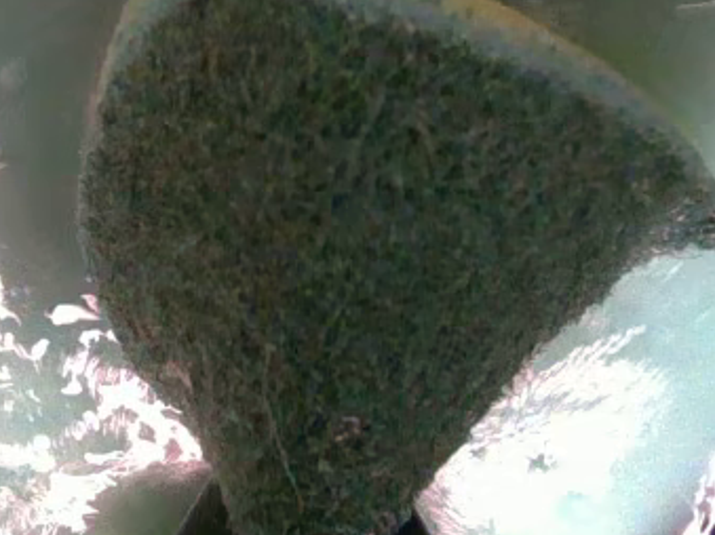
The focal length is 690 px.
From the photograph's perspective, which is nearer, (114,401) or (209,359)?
(209,359)

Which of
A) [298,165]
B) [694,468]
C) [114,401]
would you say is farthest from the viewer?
[694,468]

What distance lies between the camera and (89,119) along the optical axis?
0.068 meters

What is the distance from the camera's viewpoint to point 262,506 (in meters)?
0.067

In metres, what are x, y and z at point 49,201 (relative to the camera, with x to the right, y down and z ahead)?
(-0.035, -0.007, 0.074)

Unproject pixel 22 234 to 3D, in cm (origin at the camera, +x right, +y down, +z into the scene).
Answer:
(-3.8, -0.4, 7.5)

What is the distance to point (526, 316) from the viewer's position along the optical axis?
2.54 inches

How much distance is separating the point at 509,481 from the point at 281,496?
5.3 centimetres

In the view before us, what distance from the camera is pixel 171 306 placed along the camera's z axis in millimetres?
63

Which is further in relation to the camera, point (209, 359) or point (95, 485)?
point (95, 485)

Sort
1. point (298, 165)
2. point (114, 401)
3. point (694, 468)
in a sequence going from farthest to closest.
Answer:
point (694, 468) > point (114, 401) > point (298, 165)

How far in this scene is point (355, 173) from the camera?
5.8 cm

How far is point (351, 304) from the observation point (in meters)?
0.061

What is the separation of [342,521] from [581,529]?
0.206 feet

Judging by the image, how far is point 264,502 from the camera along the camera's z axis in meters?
0.067

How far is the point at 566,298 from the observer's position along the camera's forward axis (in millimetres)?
65

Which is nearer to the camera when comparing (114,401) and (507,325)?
(507,325)

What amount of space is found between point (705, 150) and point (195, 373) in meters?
0.063

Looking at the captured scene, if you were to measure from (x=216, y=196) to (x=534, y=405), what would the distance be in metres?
0.061

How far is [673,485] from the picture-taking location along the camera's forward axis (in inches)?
4.41

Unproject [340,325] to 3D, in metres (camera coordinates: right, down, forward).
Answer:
(-0.002, 0.005, 0.061)

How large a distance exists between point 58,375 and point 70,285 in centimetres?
1.4
